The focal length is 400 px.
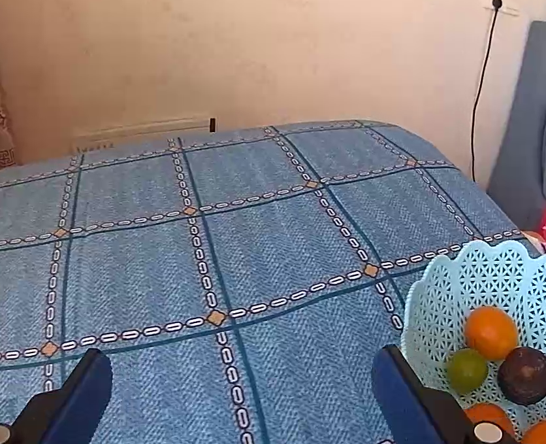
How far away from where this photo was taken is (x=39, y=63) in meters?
0.869

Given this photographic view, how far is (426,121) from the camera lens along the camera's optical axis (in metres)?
1.276

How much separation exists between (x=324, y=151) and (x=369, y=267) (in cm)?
19.2

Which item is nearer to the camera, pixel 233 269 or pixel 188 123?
pixel 233 269

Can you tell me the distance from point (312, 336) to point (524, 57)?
1.449 m

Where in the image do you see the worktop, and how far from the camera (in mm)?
[181, 271], 310 mm

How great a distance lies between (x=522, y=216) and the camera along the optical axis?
4.371 feet

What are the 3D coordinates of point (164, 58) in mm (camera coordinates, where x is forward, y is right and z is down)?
(966, -276, -432)

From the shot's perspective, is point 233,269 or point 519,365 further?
point 233,269

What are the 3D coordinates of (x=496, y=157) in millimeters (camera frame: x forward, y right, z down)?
(1442, 909, -268)

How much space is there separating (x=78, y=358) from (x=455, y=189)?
397 mm

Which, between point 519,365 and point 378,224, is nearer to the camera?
point 519,365

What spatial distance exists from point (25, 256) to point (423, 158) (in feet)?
1.441

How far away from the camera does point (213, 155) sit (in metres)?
0.461

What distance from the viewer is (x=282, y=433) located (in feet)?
0.711

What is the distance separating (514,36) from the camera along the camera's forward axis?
1.130 m

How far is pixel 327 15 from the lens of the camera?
3.262ft

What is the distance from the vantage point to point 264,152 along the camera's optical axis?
0.466m
